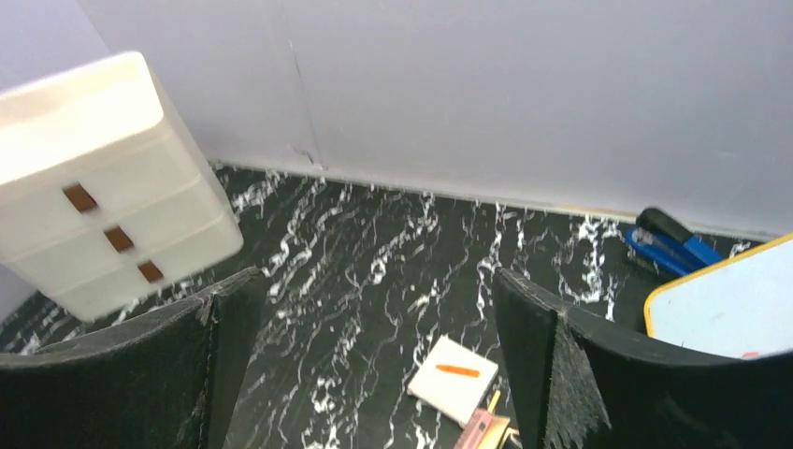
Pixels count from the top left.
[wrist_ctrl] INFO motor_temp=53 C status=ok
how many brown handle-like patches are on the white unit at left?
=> There are three brown patches on it.
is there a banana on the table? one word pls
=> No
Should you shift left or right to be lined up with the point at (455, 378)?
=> Right.
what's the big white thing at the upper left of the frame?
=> It looks like a small white drawer unit.
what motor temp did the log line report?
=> The log reported a motor temp of 53 C.
